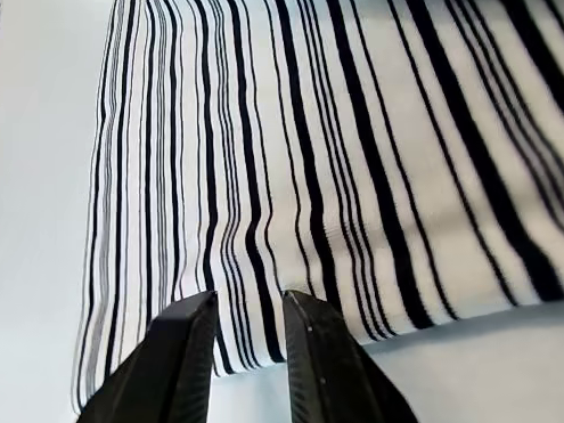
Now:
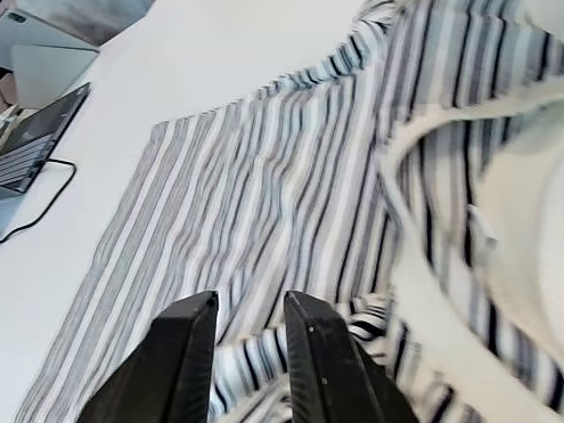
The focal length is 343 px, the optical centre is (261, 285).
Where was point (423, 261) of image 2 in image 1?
moved
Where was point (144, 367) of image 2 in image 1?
on the gripper
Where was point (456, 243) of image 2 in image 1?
moved
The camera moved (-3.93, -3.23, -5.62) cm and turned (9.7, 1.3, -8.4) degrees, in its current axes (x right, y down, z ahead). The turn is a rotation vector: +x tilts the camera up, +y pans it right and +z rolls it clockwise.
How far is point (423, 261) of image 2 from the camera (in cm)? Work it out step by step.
Match in image 1: it moved, so can't triangulate
Depth: about 15.6 cm
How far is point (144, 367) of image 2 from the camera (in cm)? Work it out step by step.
Match in image 1: it moves with the camera, so can't triangulate
Depth: about 6.5 cm
